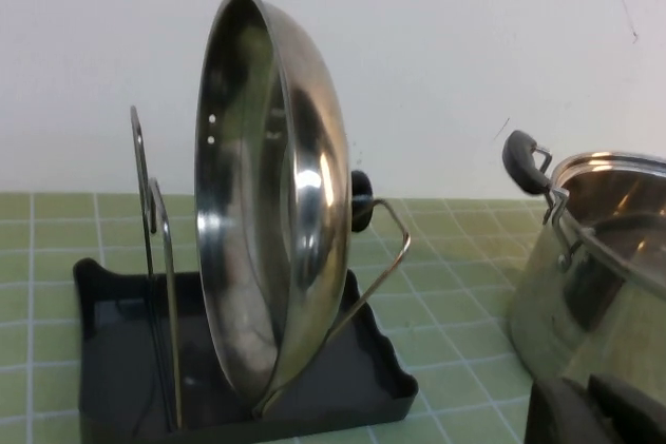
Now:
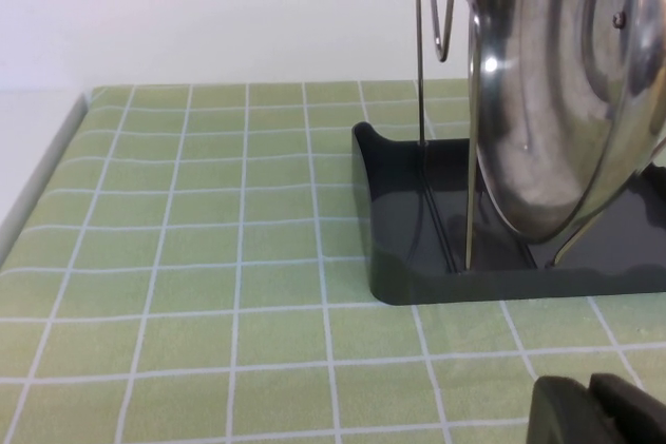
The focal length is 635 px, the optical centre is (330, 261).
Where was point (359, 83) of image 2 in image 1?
[95, 196]
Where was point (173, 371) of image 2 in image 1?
out of view
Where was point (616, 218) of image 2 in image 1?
[326, 350]
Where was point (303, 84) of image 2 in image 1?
[32, 196]
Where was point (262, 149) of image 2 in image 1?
out of view
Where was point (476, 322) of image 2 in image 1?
out of view
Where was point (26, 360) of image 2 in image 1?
out of view
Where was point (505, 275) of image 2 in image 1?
[217, 429]
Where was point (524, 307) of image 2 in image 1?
out of view
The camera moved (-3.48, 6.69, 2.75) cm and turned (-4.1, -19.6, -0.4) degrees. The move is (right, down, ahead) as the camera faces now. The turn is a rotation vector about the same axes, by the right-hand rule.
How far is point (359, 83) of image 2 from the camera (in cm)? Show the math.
Match in image 1: (95, 196)
Lens distortion: small
With the camera's turn undone = (95, 196) rotated by (4.1, 19.6, 0.4) degrees = (322, 154)
Shift in y = 154 − 83 = 71 px
Pixels from centre = 154 − 261 = -107 px
Depth = (focal length × move down − pixels from centre × move ahead) / shift = (635 × 6.69 − (-107) × 2.75) / 71 = (4248.15 − (-294.25)) / 71 = 4542.4 / 71 = 64.0 cm
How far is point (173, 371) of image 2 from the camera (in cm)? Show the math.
Match in image 1: out of view, so can't triangulate
Depth by eye ≈ 34.2 cm
